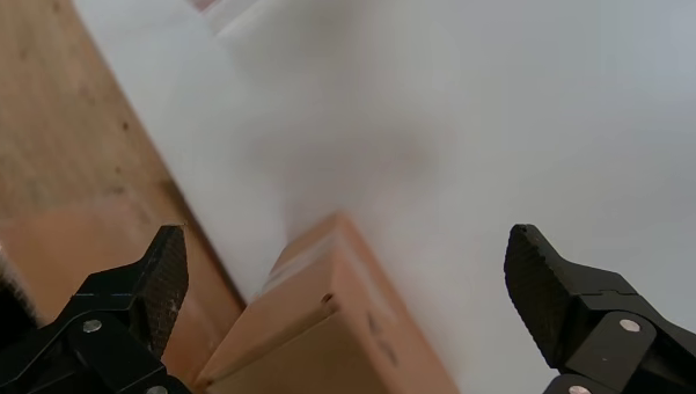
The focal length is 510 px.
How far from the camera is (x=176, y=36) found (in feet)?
1.17

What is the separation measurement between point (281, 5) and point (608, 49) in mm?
237

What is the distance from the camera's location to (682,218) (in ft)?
1.34

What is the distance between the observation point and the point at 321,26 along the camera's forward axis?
0.36 m

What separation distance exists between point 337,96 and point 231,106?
0.259 feet

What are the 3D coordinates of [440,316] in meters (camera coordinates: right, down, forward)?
(0.074, 0.097, 0.413)

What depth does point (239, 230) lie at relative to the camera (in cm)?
38.6

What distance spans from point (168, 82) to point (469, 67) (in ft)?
0.72

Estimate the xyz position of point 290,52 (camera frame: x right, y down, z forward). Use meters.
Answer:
(-0.043, -0.104, 0.366)

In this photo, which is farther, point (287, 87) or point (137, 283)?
point (287, 87)

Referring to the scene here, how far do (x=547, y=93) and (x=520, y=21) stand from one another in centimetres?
5.5

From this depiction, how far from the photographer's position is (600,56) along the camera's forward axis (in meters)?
0.38

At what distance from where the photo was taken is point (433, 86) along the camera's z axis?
377mm

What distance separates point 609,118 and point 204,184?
30.6 centimetres

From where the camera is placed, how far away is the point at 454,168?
390 millimetres

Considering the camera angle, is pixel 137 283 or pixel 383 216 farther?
pixel 383 216

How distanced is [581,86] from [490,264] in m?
0.15

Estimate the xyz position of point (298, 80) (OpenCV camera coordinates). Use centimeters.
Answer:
(-3.7, -8.5, 37.0)

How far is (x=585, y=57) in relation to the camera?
38.0 cm

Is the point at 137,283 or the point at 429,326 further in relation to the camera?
the point at 429,326

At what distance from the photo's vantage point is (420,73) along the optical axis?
0.38 m
